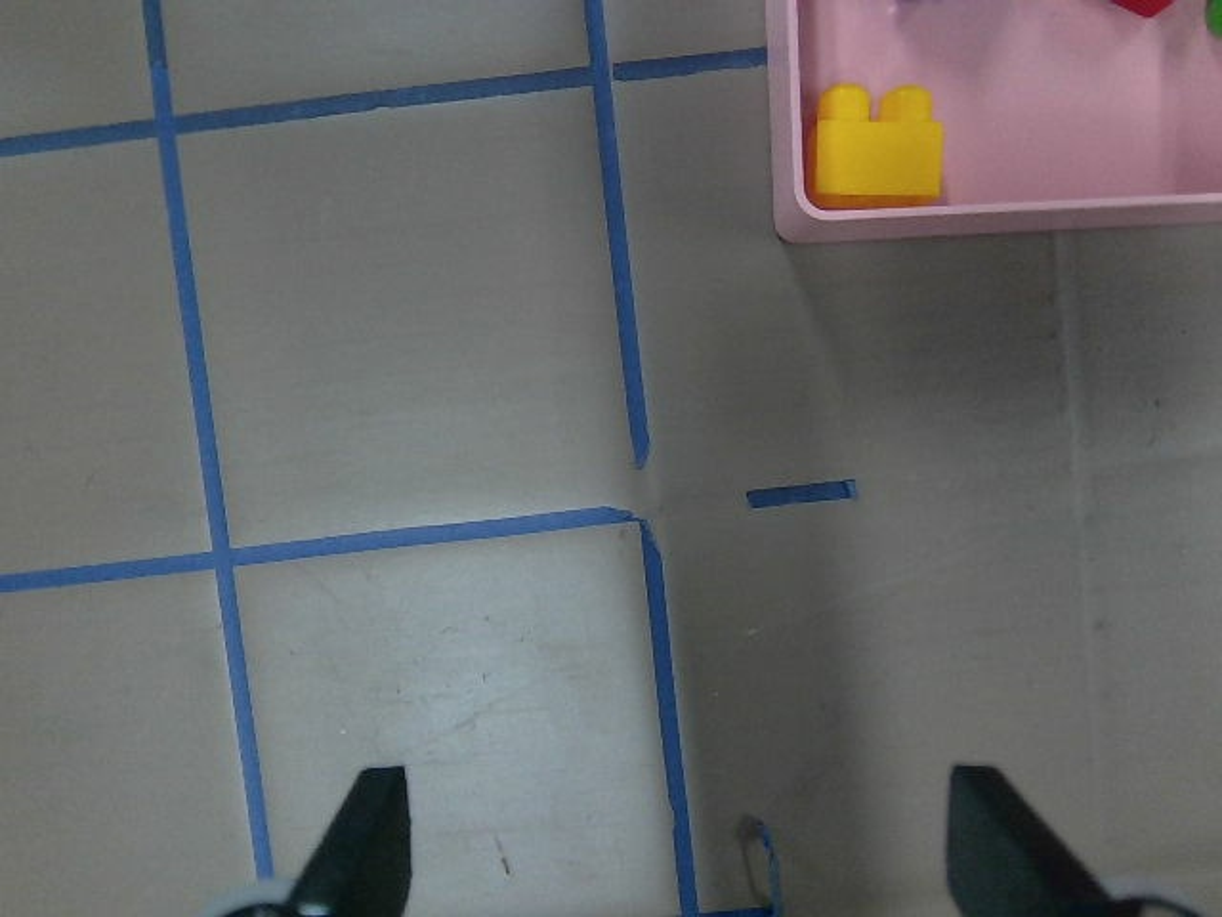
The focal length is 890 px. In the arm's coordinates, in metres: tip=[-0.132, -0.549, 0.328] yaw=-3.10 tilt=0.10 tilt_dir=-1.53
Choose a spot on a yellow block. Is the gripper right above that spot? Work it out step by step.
Yellow block: pixel (863, 163)
Where the gripper would land: (644, 556)
Error right in the picture ≈ 0.114 m
Error up in the picture ≈ 0.201 m
Picture right, in the arm's axes = (cos(yaw), sin(yaw)) = (cos(-3.10), sin(-3.10)) = (-0.999, -0.042)
Picture up, in the arm's axes = (-sin(yaw), cos(yaw)) = (0.042, -0.999)
Move = error right · picture right + error up · picture up = 0.114 · (-0.999, -0.042) + 0.201 · (0.042, -0.999) = (-0.105, -0.206) m
New position = tip + move = (-0.132, -0.549) + (-0.105, -0.206) = (-0.237, -0.755) m
Distance to move = √((-0.105)² + (-0.206)²) = 0.231 m
Lined up (within 0.02 m)? 0.231 ≥ 0.02, so no
